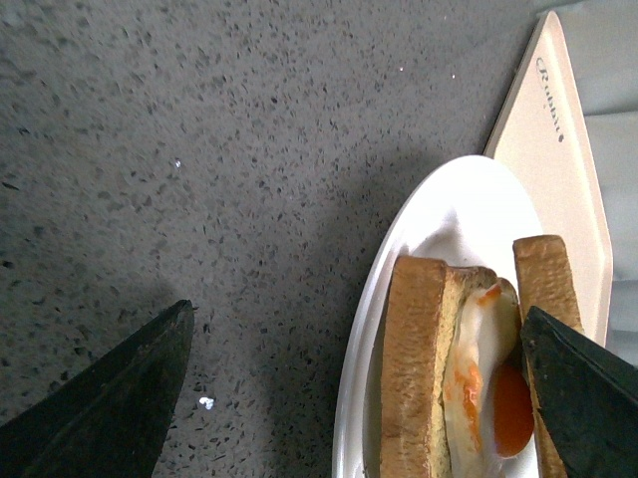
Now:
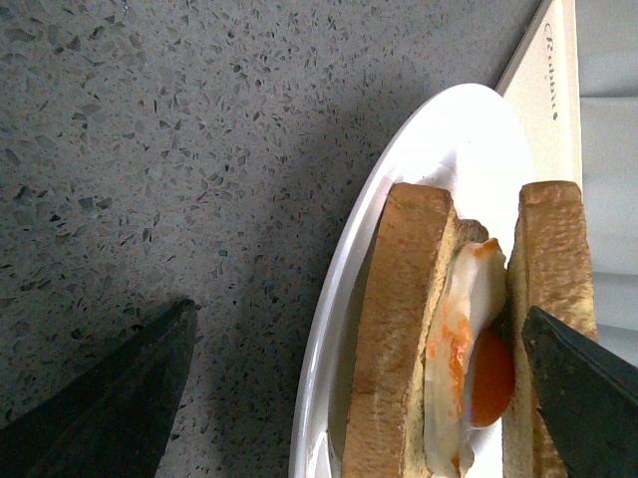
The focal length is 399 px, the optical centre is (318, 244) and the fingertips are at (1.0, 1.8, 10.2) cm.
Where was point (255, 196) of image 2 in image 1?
[285, 280]
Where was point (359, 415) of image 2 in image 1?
[389, 456]
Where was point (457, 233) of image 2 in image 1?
[460, 286]
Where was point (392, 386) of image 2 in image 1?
[414, 430]
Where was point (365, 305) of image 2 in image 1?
[384, 360]
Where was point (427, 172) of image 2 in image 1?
[429, 232]
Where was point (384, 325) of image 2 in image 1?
[402, 377]
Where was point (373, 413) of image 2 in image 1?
[401, 454]
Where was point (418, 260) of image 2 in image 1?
[423, 321]
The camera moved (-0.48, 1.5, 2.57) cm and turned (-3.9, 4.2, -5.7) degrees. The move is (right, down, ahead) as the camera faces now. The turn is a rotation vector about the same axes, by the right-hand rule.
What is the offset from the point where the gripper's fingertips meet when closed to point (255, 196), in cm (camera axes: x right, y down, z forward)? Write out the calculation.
In image 1: (285, 280)
Lens distortion: small
Corrected for the turn = (285, 280) rotated by (3.9, -4.2, 5.7) degrees = (253, 248)
Shift in y = 248 - 196 = 52 px
Pixels from centre = 248 - 244 = 4 px
Depth = (focal length * move down - pixels from centre * move ahead) / shift = (399 * 1.5 - 4 * 2.57) / 52 = (598.5 - 10.28) / 52 = 588.22 / 52 = 11.3 cm
Right of the camera = (x - centre x) * depth / focal length = (255 - 318) * 11.3 / 399 = -1.8 cm
Down from the camera = (y - centre y) * depth / focal length = (196 - 244) * 11.3 / 399 = -1.4 cm
Offset = (right, down, depth) - fingertips = (-1.8, -1.4, 11.3) - (1.0, 1.8, 10.2) = (-2.8, -3.2, 1.1) cm
If I closed now, would that point be between the fingertips? no
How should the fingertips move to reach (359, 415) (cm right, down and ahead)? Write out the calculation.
In image 1: (389, 456)
Lens distortion: small
Corrected for the turn = (389, 456) rotated by (3.9, -4.2, 5.7) degrees = (338, 425)
Shift in x = 338 - 359 = -21 px
Pixels from centre = 338 - 318 = 20 px
Depth = (focal length * move right - pixels from centre * move ahead) / shift = (399 * (-0.48) - 20 * 2.57) / (-21) = (-191.52 - 51.4) / (-21) = -242.92 / (-21) = 11.6 cm
Right of the camera = (x - centre x) * depth / focal length = (359 - 318) * 11.6 / 399 = 1.2 cm
Down from the camera = (y - centre y) * depth / focal length = (415 - 244) * 11.6 / 399 = 5.0 cm
Offset = (right, down, depth) - fingertips = (1.2, 5.0, 11.6) - (1.0, 1.8, 10.2) = (0.2, 3.2, 1.4) cm
If I closed now, would that point be between the fingertips? no
